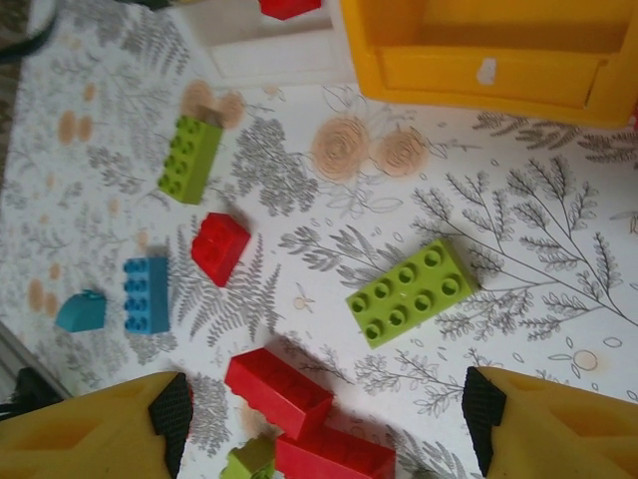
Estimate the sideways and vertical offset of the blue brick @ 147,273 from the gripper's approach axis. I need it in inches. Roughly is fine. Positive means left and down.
6, 4

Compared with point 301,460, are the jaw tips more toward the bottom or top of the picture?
Top

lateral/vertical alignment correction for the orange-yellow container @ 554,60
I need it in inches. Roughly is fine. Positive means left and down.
-3, -3

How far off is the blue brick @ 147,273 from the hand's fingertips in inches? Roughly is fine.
11

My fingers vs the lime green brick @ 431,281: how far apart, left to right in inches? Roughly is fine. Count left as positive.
-2

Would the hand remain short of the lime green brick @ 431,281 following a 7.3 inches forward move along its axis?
No

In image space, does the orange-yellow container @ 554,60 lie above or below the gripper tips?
Above

